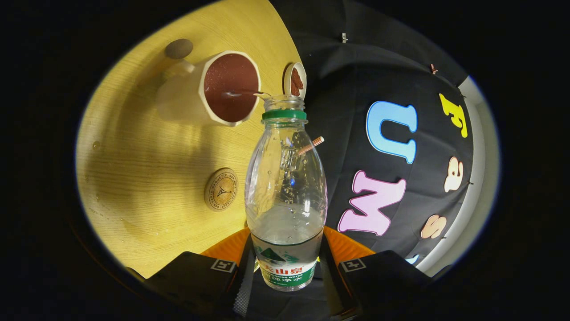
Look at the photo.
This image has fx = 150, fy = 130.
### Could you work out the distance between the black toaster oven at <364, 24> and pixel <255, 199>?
Not in the image.

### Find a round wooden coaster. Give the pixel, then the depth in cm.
<221, 189>, 28.4 cm

